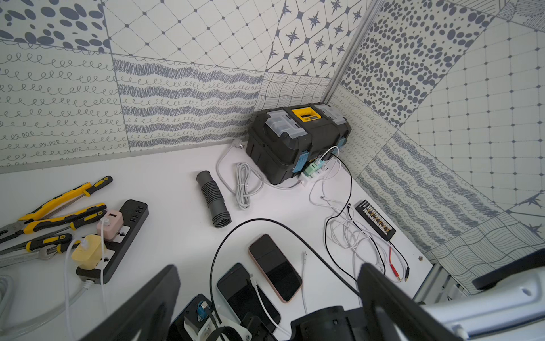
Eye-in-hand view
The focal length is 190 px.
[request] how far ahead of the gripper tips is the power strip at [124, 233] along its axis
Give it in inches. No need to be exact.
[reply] 9 in or so.
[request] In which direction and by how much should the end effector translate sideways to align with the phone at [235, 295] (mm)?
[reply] About 72 mm to the left.
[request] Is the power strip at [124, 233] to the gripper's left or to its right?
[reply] left
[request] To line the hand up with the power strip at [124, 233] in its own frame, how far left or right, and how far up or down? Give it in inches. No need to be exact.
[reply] The gripper should go 12 in to the left and 8 in down.
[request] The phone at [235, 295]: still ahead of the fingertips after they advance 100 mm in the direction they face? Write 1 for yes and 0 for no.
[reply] 1
